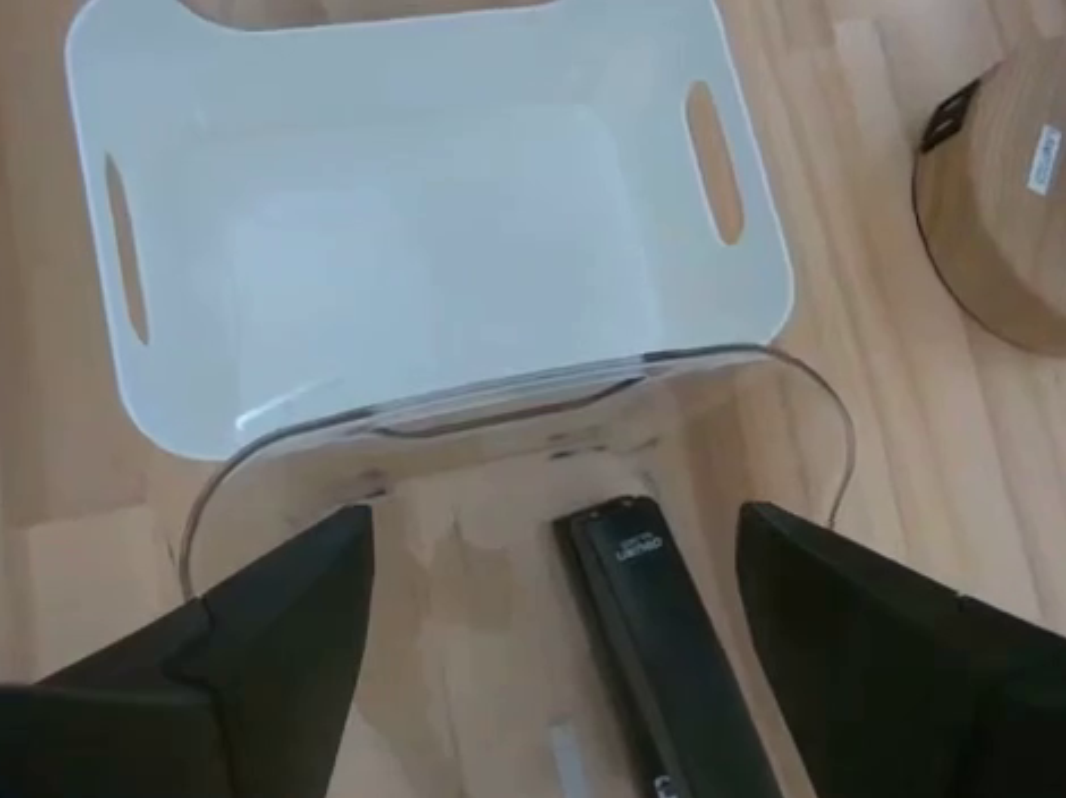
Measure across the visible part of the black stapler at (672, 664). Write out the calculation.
Physical size ≈ 3.9 cm
Opposite edges: (613, 687), (719, 646)
Size in the image = sqrt((719 - 613)^2 + (687 - 646)^2) = 114 px
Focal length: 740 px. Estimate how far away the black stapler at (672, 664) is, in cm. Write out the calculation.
Distance from the camera = focal length * physical size / size in the image = 740 * 3.9 / 114 = 25.3 cm
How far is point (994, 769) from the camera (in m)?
0.06
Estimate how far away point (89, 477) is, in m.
0.26
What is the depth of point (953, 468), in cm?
31.9
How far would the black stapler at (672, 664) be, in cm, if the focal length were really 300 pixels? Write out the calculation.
Distance from the camera = focal length * physical size / size in the image = 300 * 3.9 / 114 = 10.3 cm
